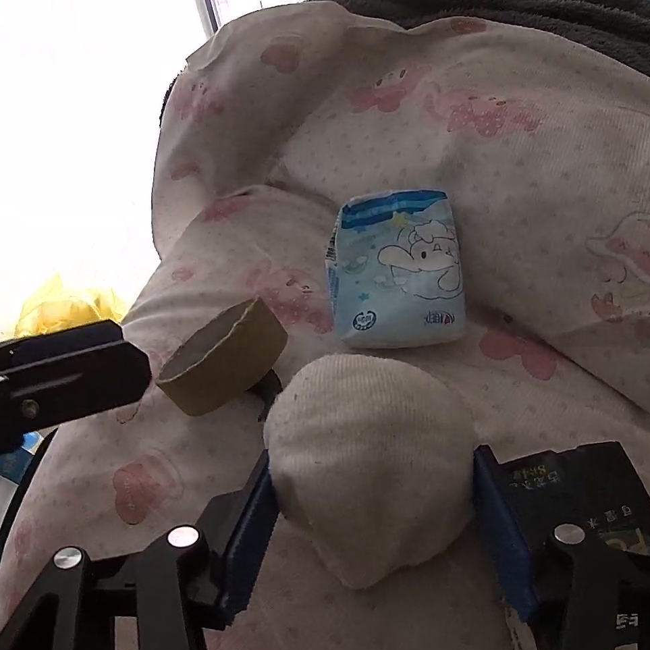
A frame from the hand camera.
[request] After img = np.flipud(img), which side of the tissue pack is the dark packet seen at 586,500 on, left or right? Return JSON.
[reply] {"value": "right"}
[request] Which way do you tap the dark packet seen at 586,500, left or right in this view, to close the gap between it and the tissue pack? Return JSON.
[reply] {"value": "left"}
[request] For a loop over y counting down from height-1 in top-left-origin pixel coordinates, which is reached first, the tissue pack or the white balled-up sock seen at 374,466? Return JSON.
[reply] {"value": "the white balled-up sock"}
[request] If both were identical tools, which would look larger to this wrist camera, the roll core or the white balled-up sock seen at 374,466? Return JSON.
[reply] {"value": "the white balled-up sock"}
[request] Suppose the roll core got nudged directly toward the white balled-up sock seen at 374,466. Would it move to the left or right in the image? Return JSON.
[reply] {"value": "right"}
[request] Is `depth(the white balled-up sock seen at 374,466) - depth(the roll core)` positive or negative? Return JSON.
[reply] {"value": "negative"}
